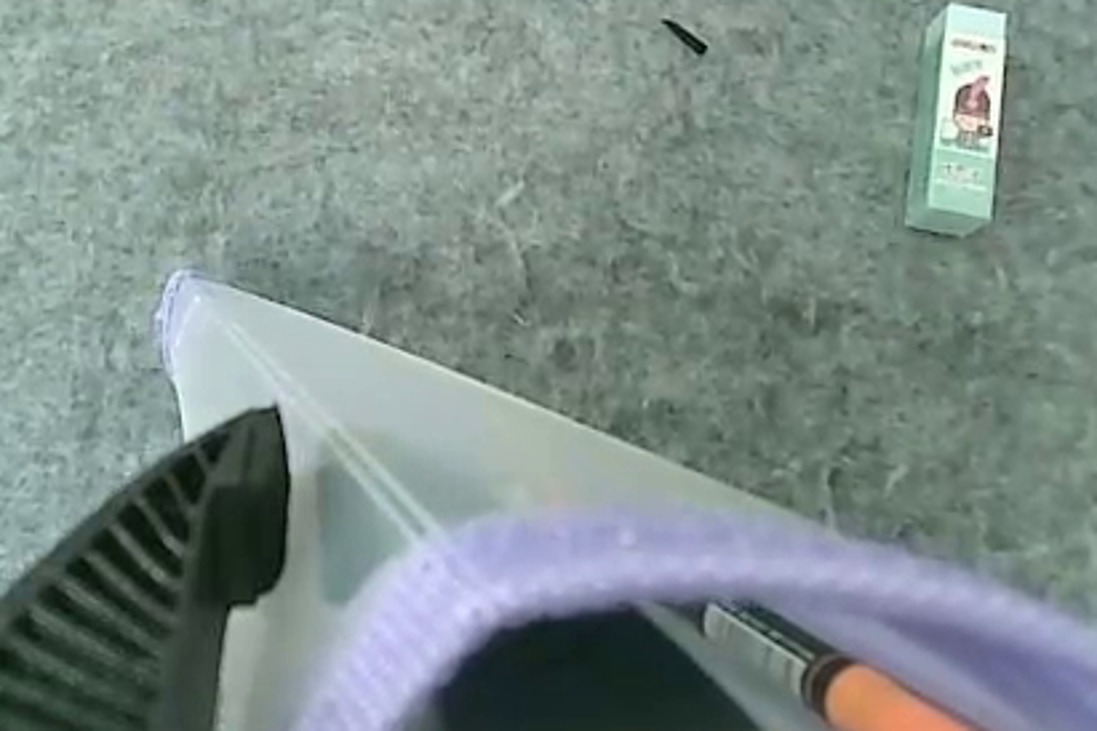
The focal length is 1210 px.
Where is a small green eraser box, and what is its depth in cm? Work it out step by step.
Location: (951, 177)
Endpoints: (947, 234), (969, 5)
Size in pixels = sqrt((969 - 947)^2 + (234 - 5)^2) = 230 px
Actual size: about 5.4 cm
Distance from the camera = focal length * actual size / size in pixels = 1210 * 5.4 / 230 = 28.4 cm
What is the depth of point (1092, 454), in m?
0.293
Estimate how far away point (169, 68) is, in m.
0.279
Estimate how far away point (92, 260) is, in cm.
27.4
